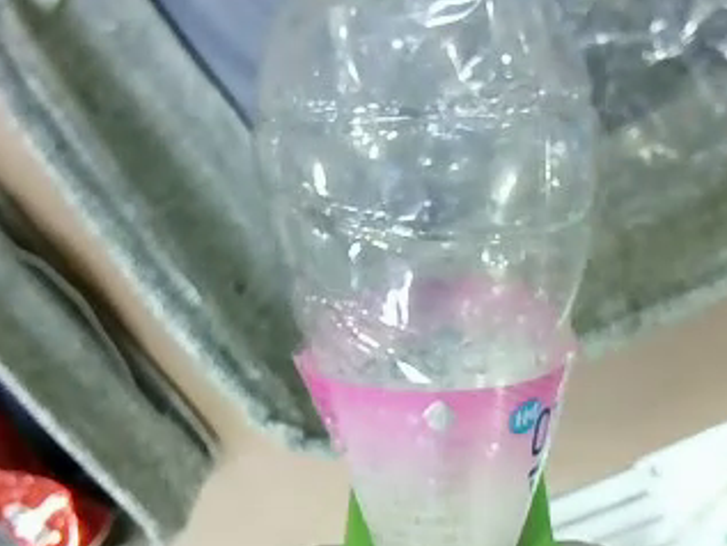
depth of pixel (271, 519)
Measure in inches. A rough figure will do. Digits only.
18
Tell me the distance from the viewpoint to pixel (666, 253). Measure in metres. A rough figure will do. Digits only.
0.28
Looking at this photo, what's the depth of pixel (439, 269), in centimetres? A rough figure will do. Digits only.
10
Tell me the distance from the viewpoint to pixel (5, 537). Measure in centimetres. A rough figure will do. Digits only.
51
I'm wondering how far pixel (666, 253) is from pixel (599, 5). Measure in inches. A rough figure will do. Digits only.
4
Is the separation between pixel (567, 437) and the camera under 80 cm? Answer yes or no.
yes
